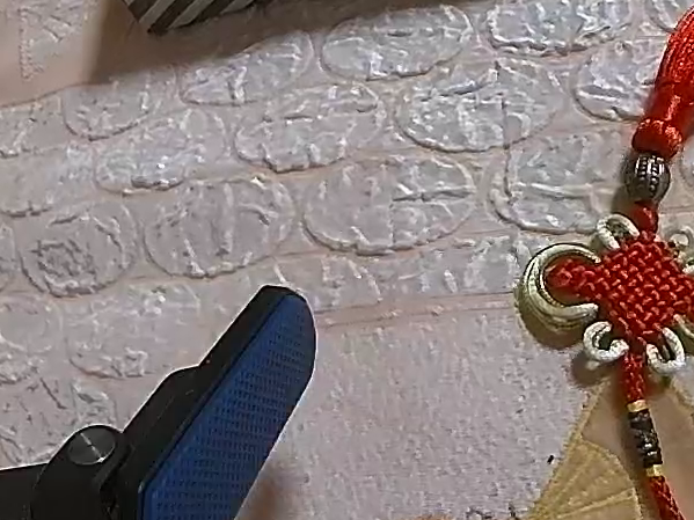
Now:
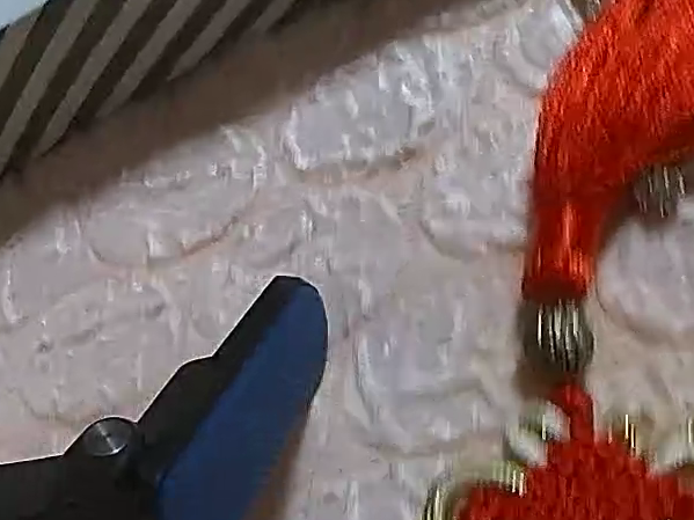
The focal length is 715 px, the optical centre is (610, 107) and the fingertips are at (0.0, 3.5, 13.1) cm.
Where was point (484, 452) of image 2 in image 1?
[577, 239]
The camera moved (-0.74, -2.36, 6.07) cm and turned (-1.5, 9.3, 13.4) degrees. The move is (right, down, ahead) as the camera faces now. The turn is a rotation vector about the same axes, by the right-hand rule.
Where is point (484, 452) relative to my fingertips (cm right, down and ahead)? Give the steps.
Same point in image 1: (577, 239)
Lens distortion: too large to triangulate
Depth by eye ≈ 10.2 cm
Right of the camera ≈ -2.0 cm
Down from the camera ≈ 5.4 cm
From the fingertips = (right, down, depth) − fingertips = (-2.0, 5.4, 10.2) − (0.0, 3.5, 13.1) = (-2.0, 1.9, -2.9) cm
Between the fingers? maybe
